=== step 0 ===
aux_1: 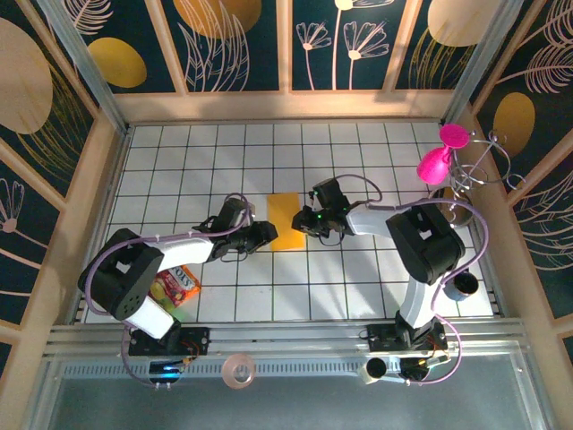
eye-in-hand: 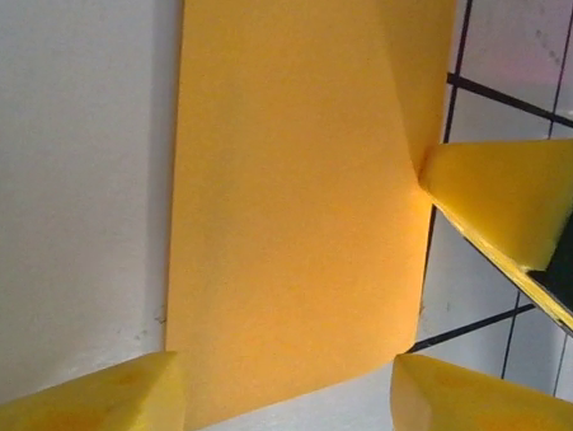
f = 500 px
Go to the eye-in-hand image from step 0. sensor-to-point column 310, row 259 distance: 0.141 metres
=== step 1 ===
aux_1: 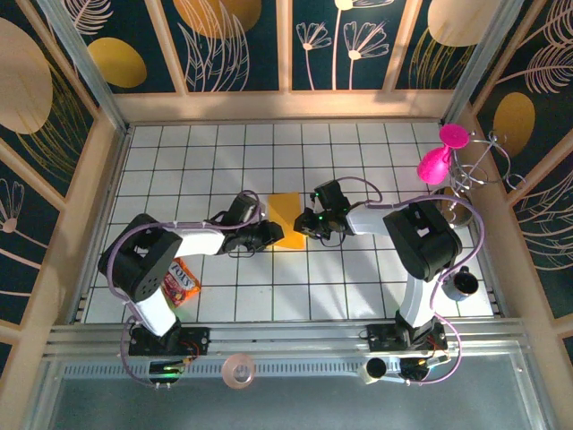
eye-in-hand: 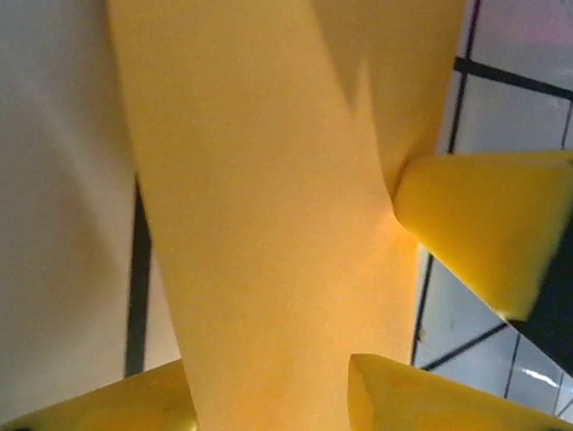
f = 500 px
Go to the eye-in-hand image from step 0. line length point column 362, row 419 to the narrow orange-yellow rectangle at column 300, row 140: 0.105 metres
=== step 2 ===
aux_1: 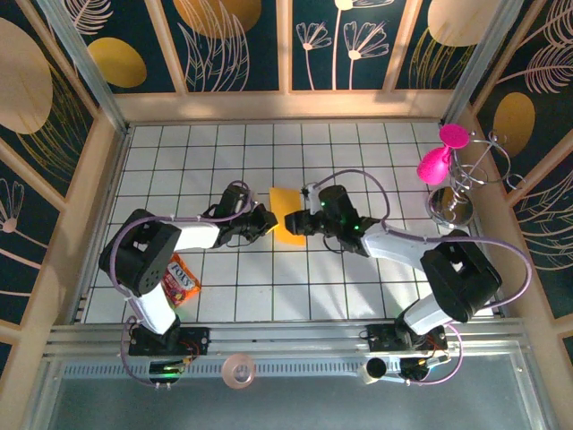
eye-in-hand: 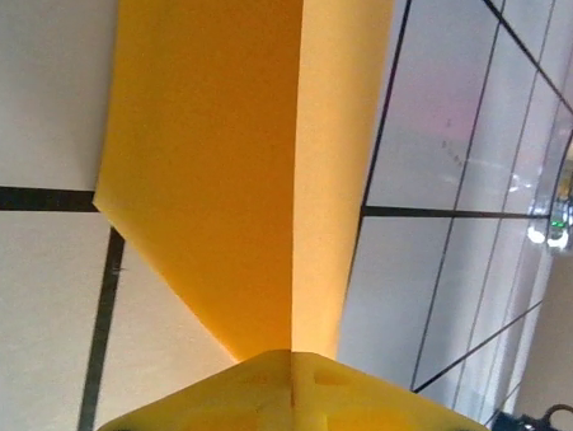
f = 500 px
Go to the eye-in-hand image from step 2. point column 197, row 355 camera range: 0.127 metres
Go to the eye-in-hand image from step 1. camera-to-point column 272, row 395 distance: 0.109 metres
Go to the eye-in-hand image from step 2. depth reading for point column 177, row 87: 0.095 metres
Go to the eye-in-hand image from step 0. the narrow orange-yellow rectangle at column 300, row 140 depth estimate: 0.129 metres
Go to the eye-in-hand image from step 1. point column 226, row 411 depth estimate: 0.094 metres
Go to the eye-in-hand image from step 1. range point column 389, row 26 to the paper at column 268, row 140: 0.044 metres
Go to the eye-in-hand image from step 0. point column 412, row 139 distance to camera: 0.163 metres
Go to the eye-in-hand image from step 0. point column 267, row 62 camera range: 0.116 metres
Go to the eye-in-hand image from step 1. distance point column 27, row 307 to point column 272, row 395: 0.056 metres
